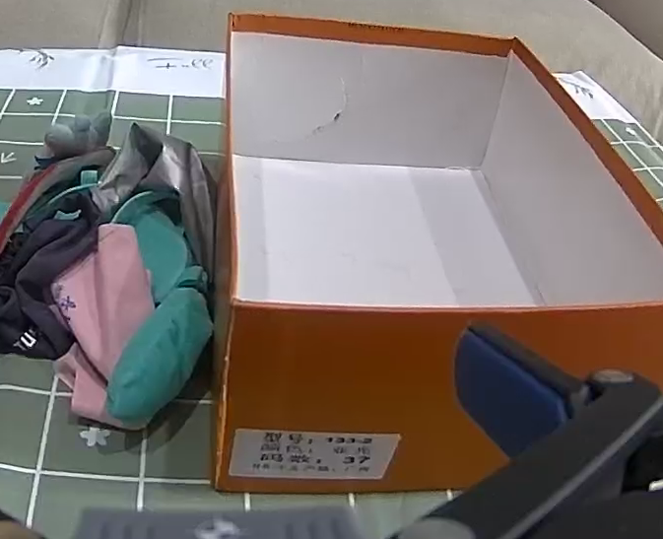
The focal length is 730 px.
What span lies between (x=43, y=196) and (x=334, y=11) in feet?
1.687

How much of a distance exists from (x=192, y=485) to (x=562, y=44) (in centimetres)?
74.2

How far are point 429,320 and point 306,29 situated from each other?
0.281 meters

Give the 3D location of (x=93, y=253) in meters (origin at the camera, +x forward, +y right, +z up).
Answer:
(0.341, -0.113, 0.006)

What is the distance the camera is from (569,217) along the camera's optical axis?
42.2 centimetres

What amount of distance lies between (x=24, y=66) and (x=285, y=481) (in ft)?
1.578

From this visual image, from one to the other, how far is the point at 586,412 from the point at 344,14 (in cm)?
77.2

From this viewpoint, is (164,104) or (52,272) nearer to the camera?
(52,272)

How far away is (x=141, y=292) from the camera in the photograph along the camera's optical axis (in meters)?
0.334

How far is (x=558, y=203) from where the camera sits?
0.434 m

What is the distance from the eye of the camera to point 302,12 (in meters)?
0.786

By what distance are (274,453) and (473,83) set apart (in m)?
0.324

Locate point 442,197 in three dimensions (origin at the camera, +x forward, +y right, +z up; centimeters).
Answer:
(52.6, 8.0, 5.0)

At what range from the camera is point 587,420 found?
0.281 ft

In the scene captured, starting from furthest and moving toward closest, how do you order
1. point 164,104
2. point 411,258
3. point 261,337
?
point 164,104 > point 411,258 > point 261,337

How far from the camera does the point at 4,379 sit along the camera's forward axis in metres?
0.338

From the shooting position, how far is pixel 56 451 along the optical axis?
0.312 metres

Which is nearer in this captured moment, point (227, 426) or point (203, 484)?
point (227, 426)

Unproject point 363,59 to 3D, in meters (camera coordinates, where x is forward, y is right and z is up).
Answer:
(0.491, 0.023, 0.142)

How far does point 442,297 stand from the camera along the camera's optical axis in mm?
442

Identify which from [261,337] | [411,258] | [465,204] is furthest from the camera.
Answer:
[465,204]

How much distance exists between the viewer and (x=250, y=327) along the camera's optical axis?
249 millimetres
